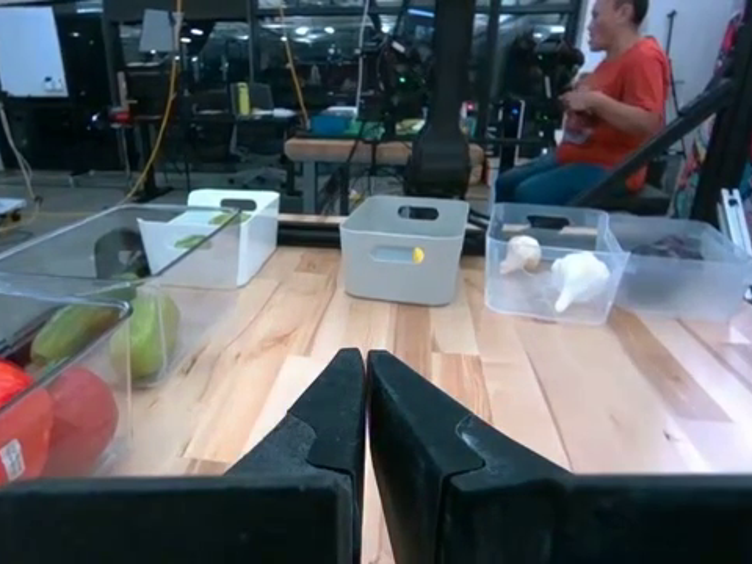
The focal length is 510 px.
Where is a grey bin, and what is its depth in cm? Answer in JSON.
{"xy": [397, 253], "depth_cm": 53.8}
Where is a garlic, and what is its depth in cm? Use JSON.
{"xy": [582, 274], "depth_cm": 50.5}
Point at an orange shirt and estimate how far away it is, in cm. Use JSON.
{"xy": [630, 77], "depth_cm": 177.1}
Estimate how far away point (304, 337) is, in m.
0.504
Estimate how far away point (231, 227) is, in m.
0.564
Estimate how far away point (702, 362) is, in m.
0.456
